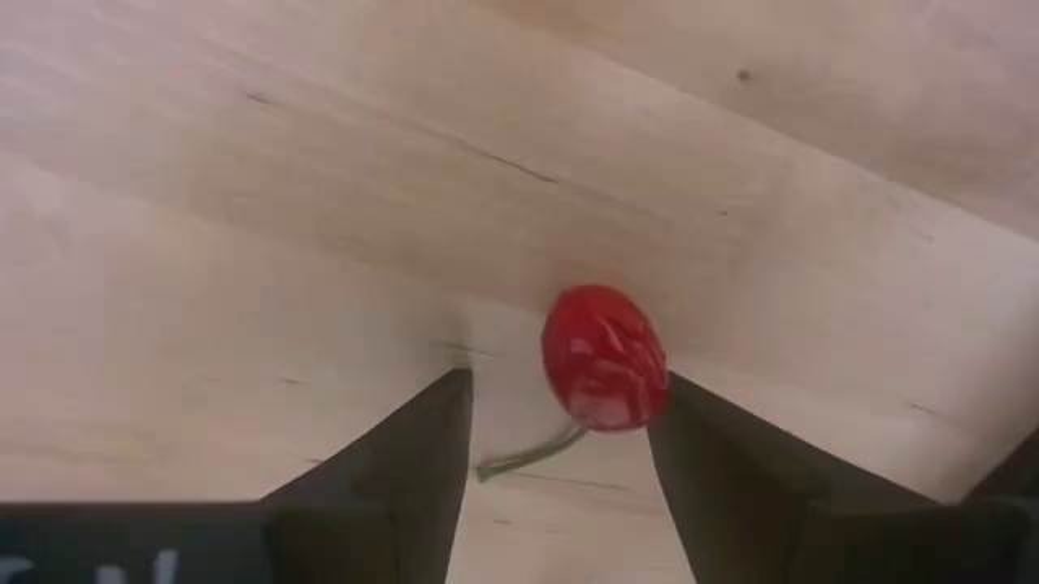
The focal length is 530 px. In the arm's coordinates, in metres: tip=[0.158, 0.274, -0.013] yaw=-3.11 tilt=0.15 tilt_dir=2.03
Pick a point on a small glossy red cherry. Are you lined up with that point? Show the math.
Small glossy red cherry: at (604, 357)
Going straight down, the gripper lands at: (566, 385)
Error right in the picture ~ 0.004 m
Error up in the picture ~ 0.017 m
Picture right, in the arm's axes = (cos(yaw), sin(yaw)) = (cos(-3.11), sin(-3.11)) = (-1.000, -0.032)
Picture up, in the arm's axes = (-sin(yaw), cos(yaw)) = (0.032, -1.000)
Move = error right * picture right + error up * picture up = 0.004 * (-1.000, -0.032) + 0.017 * (0.032, -1.000) = (-0.003, -0.017) m
Target = tip + move = (0.158, 0.274) + (-0.003, -0.017) = (0.155, 0.257) m
Length of the move = sqrt((-0.003)**2 + (-0.017)**2) = 0.017 m
Lined up (within 0.02 m)? 0.017 < 0.02, so yes
